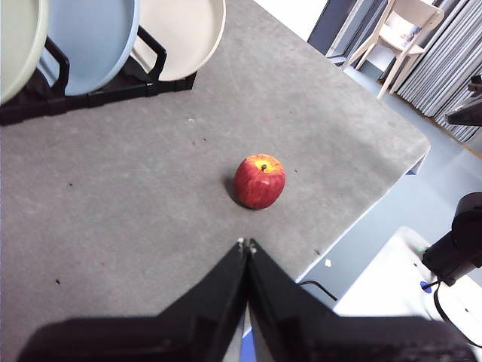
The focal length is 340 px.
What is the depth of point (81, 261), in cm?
34.9
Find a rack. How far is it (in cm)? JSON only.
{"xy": [39, 99], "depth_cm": 45.2}
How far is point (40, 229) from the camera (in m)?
0.355
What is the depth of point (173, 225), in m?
0.418
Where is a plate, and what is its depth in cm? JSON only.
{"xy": [188, 26], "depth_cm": 58.1}
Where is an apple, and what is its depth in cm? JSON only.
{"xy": [260, 177], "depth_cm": 44.8}
